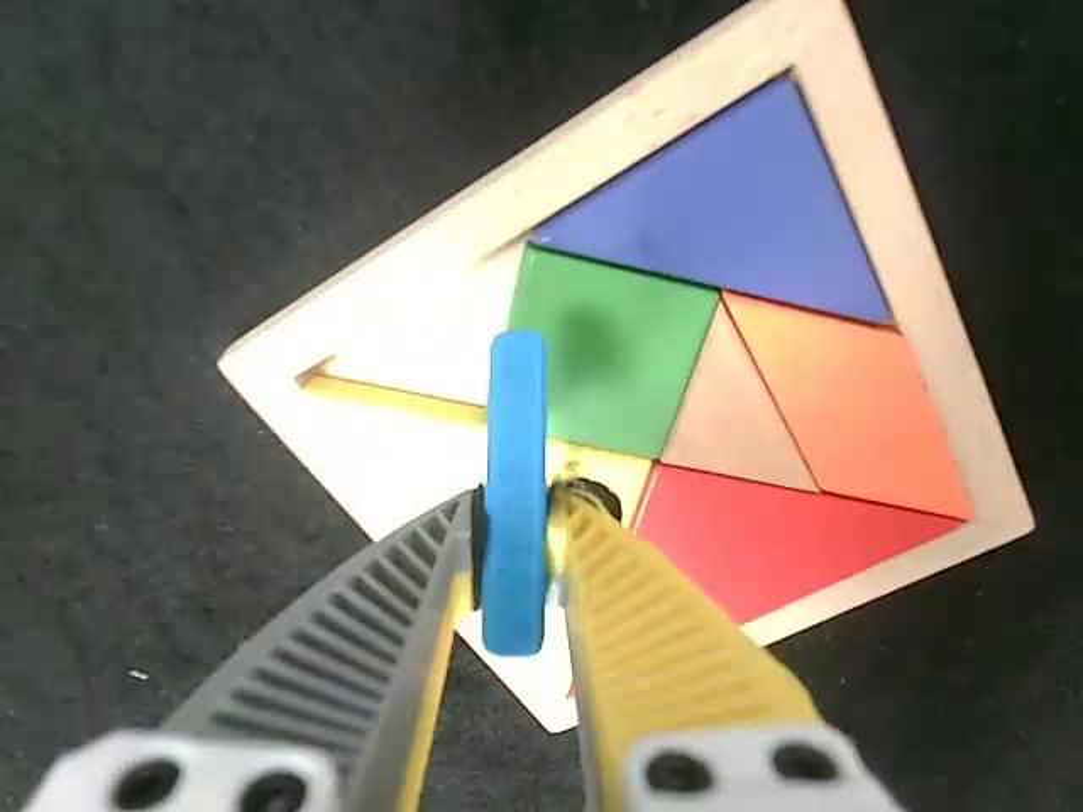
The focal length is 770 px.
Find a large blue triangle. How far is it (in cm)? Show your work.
Location: (735, 207)
Edge pixels: (710, 284), (753, 94)
Size in the image = √((753 - 710)² + (284 - 94)²) = 195 px
Real size ≈ 3.1 cm
Depth = focal length · real size / size in the image = 770 · 3.1 / 195 = 12.2 cm
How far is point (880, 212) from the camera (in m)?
0.13
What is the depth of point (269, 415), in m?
0.15
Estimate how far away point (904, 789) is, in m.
0.21
